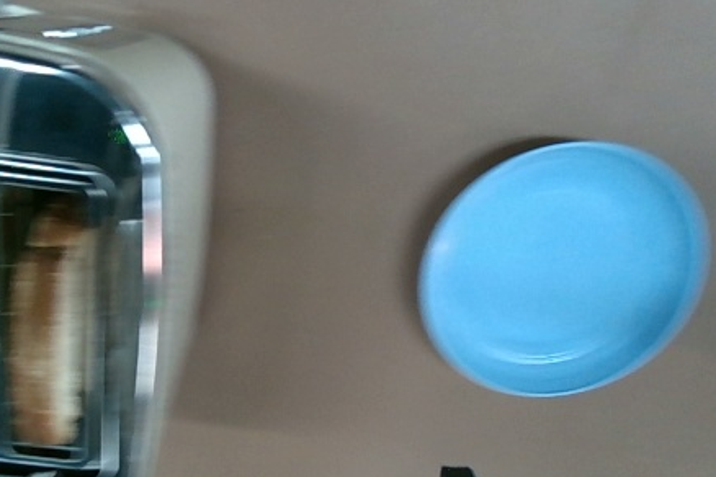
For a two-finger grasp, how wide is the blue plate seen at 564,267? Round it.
~20 cm
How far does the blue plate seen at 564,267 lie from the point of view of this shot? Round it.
~46 cm
